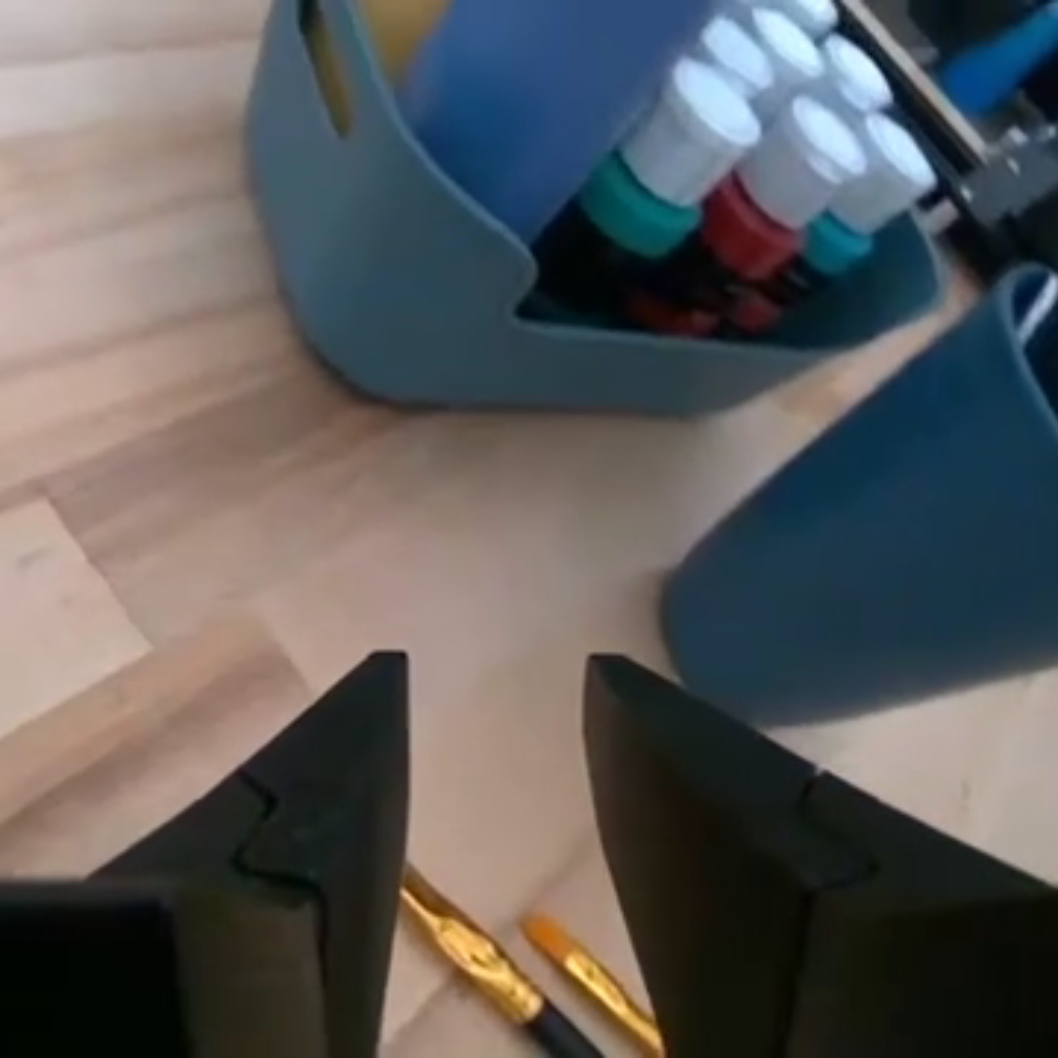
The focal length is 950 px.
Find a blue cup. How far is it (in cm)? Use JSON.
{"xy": [1000, 533], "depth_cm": 19.2}
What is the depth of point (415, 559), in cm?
25.2
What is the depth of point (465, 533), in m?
0.265
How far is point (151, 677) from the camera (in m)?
0.201
